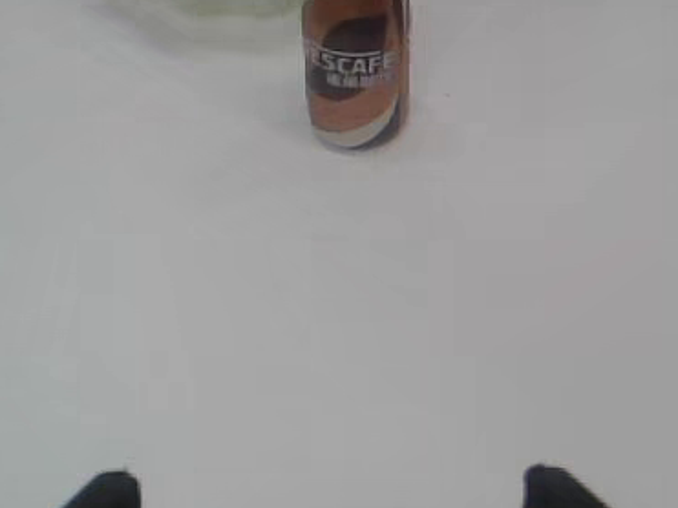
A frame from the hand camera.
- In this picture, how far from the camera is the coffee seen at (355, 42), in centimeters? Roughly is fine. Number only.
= 46
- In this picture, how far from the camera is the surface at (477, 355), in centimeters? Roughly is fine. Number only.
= 42
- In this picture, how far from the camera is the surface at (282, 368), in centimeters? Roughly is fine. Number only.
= 42
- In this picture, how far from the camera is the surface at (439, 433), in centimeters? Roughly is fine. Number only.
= 39
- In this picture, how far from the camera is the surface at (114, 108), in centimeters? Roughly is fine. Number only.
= 55
